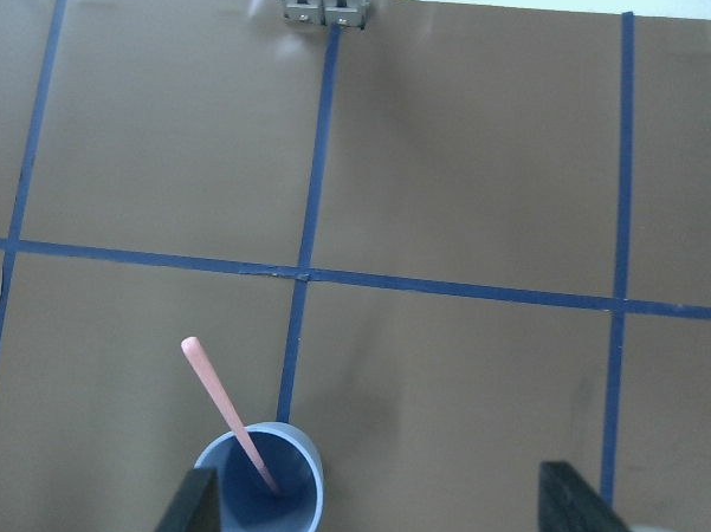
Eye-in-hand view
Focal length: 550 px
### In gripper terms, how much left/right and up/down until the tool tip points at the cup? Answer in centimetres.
5.7 centimetres to the left / 12.7 centimetres down

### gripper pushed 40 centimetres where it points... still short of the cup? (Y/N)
N

